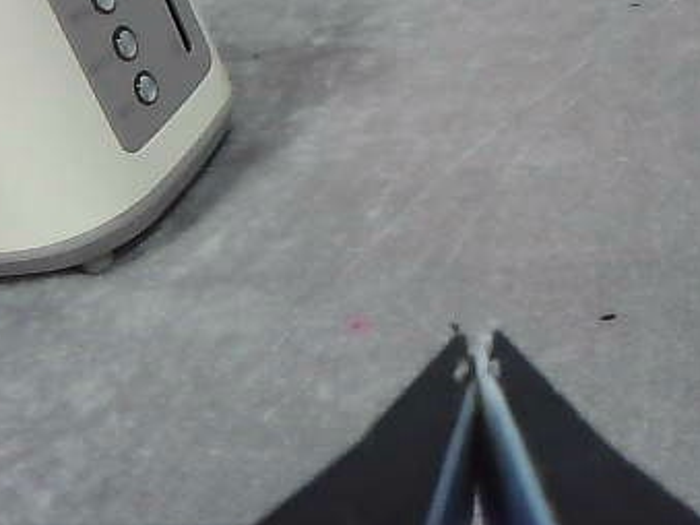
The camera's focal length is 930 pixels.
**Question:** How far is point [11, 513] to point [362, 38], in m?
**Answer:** 0.321 metres.

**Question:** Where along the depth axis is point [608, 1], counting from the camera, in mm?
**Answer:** 484 millimetres.

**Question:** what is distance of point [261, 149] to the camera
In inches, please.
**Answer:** 18.2 inches.

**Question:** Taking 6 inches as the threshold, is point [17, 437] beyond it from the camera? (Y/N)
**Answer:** Y.

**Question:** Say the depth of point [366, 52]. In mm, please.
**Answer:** 518 millimetres.

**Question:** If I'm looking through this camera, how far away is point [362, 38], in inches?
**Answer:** 21.1 inches.

